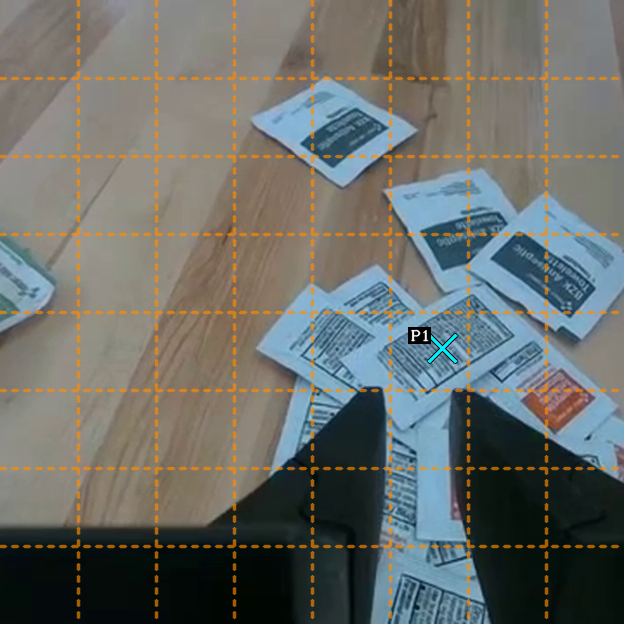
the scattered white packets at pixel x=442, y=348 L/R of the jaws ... Right
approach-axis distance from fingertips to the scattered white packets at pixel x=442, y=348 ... 76 millimeters
